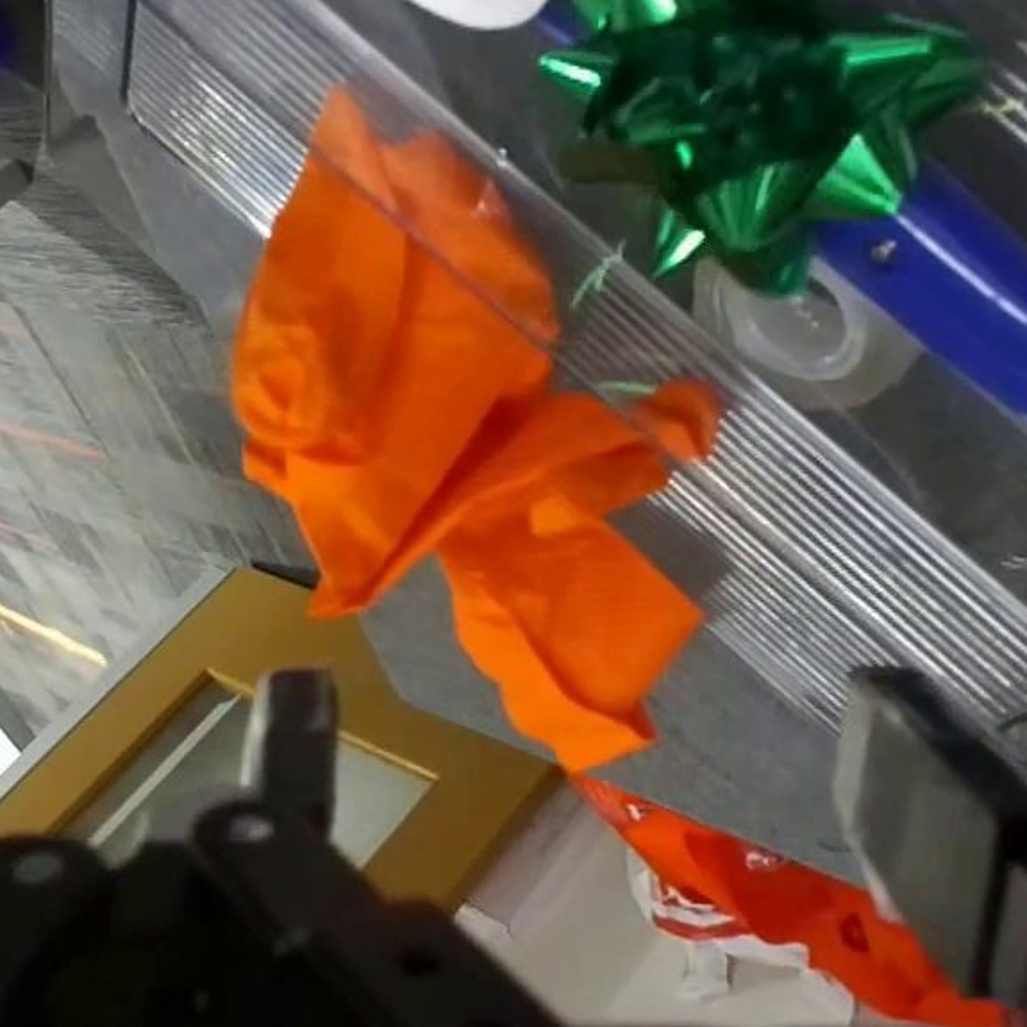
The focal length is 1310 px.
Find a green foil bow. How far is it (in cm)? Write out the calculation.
Position in the image: (756, 106)
Opposite edges: (591, 34), (899, 204)
Apparent size = √((899 - 591)² + (204 - 34)²) = 352 px
True size ≈ 6.2 cm
Distance from the camera = focal length · true size / apparent size = 1310 · 6.2 / 352 = 23.1 cm
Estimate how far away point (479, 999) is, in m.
0.090
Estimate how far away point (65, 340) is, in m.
2.600
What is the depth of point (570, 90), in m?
0.248
